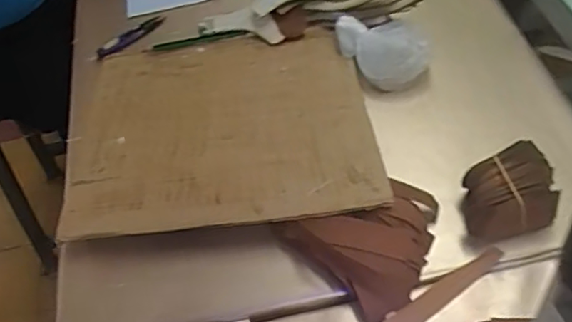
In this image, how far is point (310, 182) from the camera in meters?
0.512

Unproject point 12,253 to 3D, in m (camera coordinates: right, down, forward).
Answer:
(-0.664, 0.226, 1.323)

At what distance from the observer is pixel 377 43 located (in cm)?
61.6

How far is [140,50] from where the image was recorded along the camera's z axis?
2.237 ft

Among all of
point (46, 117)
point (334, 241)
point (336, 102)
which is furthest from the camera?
point (46, 117)

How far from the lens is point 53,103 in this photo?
0.953 metres

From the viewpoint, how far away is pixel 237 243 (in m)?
0.508

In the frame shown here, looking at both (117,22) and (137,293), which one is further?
(117,22)

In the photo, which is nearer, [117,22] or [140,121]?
[140,121]

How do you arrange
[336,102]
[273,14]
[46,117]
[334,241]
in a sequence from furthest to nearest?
1. [46,117]
2. [273,14]
3. [336,102]
4. [334,241]

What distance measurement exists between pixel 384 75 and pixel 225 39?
202 mm

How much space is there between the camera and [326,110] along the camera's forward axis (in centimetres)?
57.8

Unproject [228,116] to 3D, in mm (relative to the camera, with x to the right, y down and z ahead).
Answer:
(-61, -47, 595)

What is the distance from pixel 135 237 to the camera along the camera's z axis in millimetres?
513

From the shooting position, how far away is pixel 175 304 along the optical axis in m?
0.493

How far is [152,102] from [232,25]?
5.72 inches

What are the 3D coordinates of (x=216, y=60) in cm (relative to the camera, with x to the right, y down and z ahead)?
(-8.2, -11.8, 66.8)

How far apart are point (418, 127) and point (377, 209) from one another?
0.430 ft

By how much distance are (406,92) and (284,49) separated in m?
0.150

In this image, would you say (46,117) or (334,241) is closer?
(334,241)

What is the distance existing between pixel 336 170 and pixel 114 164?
8.87 inches

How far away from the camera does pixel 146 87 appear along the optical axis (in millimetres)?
638

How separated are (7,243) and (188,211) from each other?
3.394 ft
